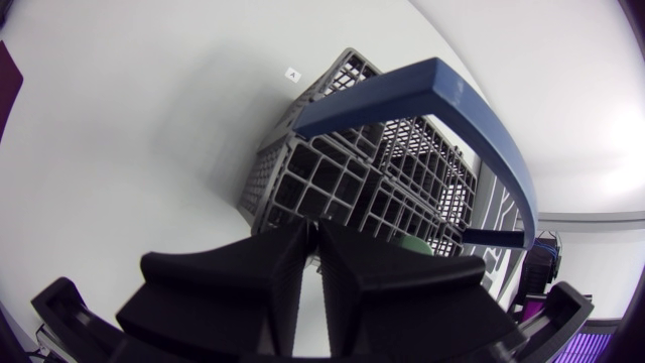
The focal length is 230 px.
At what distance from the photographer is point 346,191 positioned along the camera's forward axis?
0.15 metres

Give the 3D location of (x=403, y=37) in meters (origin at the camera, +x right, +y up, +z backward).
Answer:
(0.173, 0.242, -0.364)

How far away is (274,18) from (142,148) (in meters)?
0.23

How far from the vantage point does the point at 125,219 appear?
0.17 meters

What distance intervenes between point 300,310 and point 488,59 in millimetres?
687

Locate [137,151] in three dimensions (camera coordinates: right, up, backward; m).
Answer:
(-0.179, 0.013, -0.183)

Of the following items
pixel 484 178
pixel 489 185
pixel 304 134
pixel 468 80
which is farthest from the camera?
pixel 468 80

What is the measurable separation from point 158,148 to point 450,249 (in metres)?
0.32

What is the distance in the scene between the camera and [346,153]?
5.65 inches

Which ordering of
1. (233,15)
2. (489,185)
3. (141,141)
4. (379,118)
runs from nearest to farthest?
1. (379,118)
2. (141,141)
3. (233,15)
4. (489,185)

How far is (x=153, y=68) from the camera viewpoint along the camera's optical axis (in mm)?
191

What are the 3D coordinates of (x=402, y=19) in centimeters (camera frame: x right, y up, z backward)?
(18.3, 29.5, -37.3)

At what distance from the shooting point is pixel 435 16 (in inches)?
16.11

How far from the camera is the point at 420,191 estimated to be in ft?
0.56

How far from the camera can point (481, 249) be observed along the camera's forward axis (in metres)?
0.40

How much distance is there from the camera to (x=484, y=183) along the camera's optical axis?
425 millimetres

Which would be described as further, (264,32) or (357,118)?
(264,32)

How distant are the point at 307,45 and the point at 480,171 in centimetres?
48.9

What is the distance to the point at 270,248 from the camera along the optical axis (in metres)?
0.06

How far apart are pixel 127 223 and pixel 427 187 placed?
0.29 meters

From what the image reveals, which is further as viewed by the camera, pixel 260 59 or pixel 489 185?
pixel 489 185

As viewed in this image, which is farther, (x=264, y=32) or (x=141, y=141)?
(x=264, y=32)

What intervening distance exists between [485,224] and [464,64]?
0.43 m
